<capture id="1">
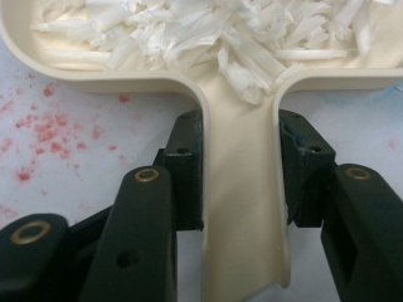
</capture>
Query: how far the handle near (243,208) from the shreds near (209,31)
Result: About 6.4 cm.
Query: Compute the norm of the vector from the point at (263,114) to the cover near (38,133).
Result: About 9.3 cm.
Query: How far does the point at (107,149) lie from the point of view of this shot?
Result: About 11.5 cm.
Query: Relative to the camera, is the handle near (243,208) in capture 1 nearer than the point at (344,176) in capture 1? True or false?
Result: False.
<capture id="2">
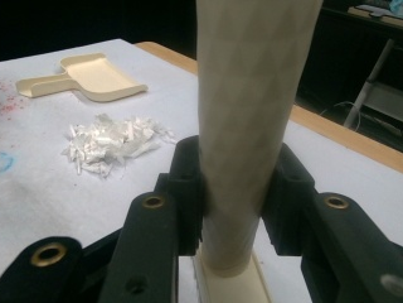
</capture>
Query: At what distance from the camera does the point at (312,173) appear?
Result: About 36.7 cm.
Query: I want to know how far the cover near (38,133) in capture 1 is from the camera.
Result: About 11.9 cm.
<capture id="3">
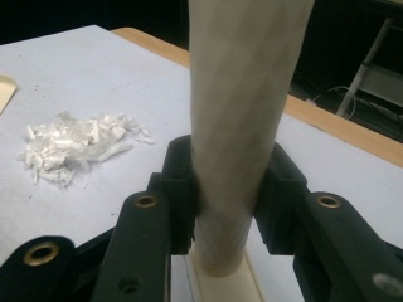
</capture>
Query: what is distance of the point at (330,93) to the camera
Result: About 166.6 cm.
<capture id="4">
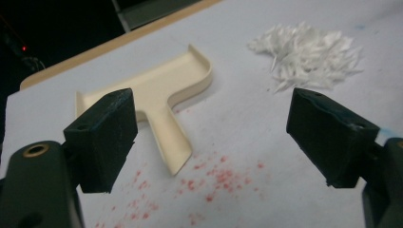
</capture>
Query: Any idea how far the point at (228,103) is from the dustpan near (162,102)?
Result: About 8.2 cm.
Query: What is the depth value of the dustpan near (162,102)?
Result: About 25.4 cm.
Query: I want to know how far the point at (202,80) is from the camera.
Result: About 24.4 cm.
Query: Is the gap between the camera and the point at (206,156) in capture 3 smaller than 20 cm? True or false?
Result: True.
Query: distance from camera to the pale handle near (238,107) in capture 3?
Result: About 6.5 cm.
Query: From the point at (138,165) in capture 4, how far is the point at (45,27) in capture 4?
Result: About 176.0 cm.
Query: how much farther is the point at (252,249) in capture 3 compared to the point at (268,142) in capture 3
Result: About 17.0 cm.
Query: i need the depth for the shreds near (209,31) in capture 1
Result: About 9.8 cm.
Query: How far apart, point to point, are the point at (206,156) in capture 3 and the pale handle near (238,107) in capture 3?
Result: About 1.9 cm.
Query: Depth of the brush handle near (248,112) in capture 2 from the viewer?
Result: About 6.6 cm.
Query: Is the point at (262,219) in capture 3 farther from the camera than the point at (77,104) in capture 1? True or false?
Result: False.
